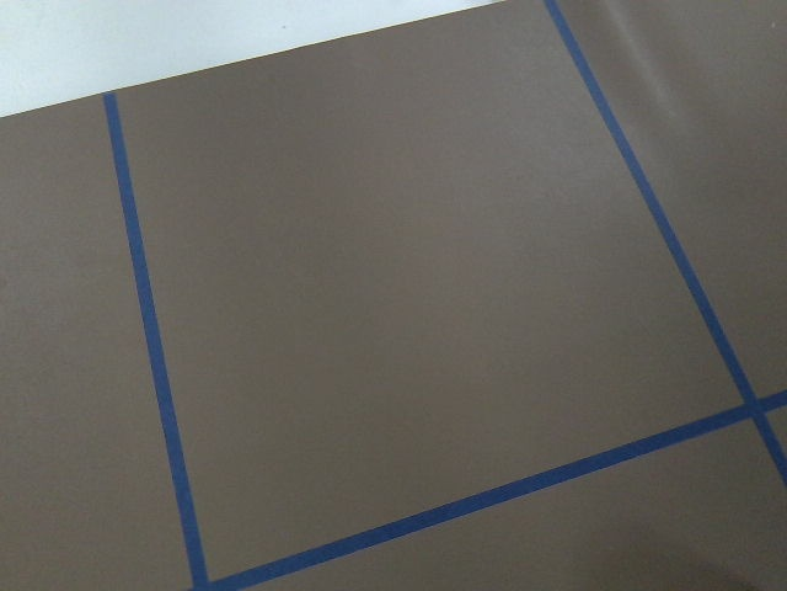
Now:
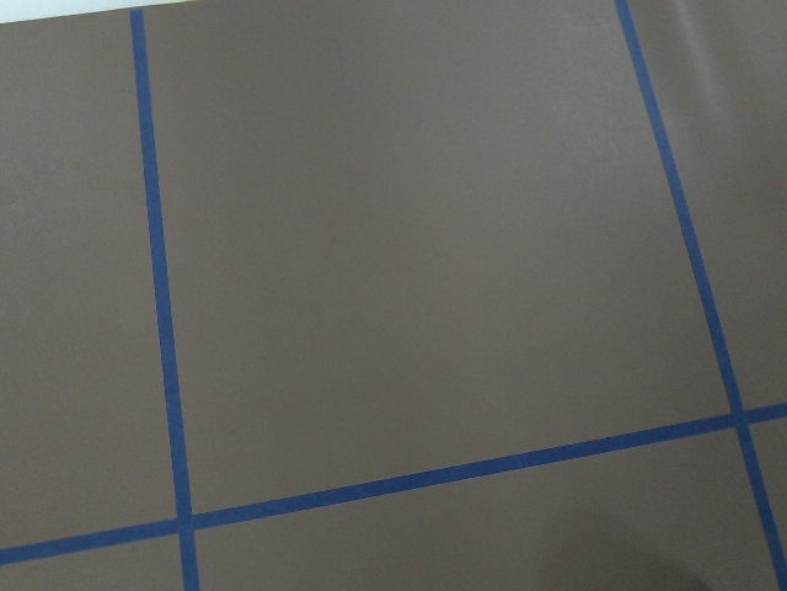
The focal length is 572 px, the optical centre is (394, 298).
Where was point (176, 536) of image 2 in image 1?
out of view
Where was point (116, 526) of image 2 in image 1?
out of view
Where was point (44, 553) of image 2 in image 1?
out of view
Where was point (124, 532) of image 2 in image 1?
out of view
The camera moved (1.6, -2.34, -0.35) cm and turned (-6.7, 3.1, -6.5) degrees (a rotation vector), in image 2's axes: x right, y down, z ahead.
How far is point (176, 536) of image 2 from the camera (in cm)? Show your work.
In image 1: out of view, so can't triangulate
Depth ~ 37.5 cm
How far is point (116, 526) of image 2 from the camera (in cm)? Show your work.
In image 1: out of view, so can't triangulate
Depth ~ 37.4 cm
